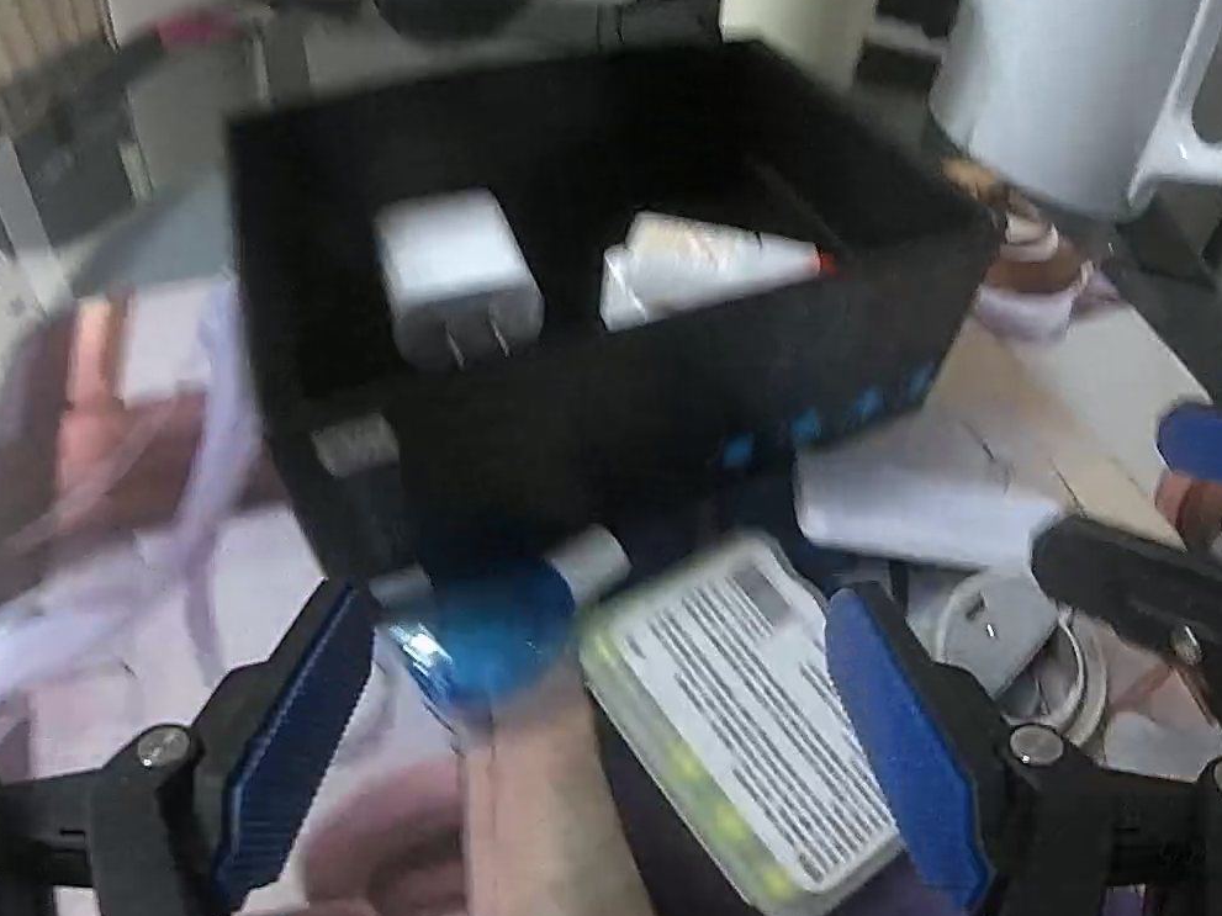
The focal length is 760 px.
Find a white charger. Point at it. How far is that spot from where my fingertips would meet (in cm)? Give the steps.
Where the fingertips would meet: at (599, 588), depth ~ 13.1 cm
White charger: at (465, 297), depth ~ 20.7 cm
Ahead = object depth - fingertip depth = 20.7 - 13.1 = 7.6 cm
Right of the fingertips ~ -3.7 cm
Down from the fingertips ~ -6.1 cm
Total distance = sqrt(ahead**2 + right**2 + down**2) = sqrt(7.6**2 + (-3.7)**2 + (-6.1)**2) = 10.4 cm
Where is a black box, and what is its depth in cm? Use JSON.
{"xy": [479, 464], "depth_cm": 14.2}
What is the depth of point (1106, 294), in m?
0.283
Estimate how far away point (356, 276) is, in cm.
23.1
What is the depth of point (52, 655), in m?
0.149
